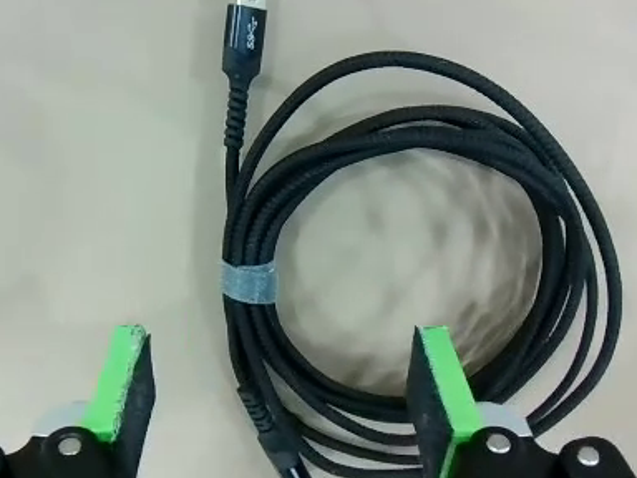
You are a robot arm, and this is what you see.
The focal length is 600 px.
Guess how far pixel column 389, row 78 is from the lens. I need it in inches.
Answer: 8.0 in
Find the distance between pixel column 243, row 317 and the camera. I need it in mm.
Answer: 201 mm
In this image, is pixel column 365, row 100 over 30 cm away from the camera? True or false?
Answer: false
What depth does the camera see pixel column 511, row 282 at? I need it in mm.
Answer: 223 mm
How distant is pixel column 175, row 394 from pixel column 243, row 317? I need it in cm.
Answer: 4.9 cm
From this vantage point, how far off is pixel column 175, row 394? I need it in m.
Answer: 0.221 m
